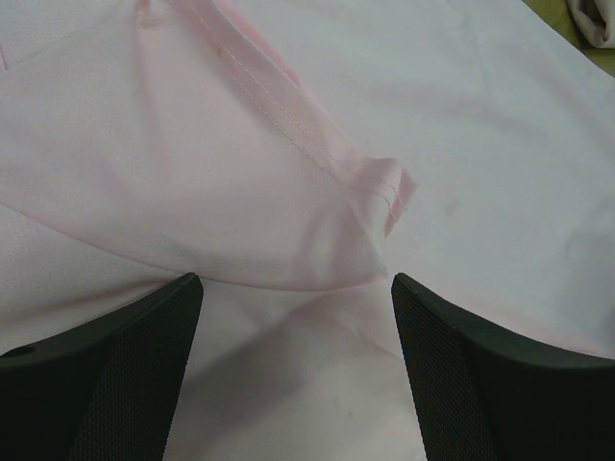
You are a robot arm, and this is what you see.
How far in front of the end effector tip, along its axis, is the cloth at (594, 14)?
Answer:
0.279 metres.
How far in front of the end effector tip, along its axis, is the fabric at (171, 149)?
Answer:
0.043 metres.
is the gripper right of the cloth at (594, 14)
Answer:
No.
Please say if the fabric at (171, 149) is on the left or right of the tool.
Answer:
Left.
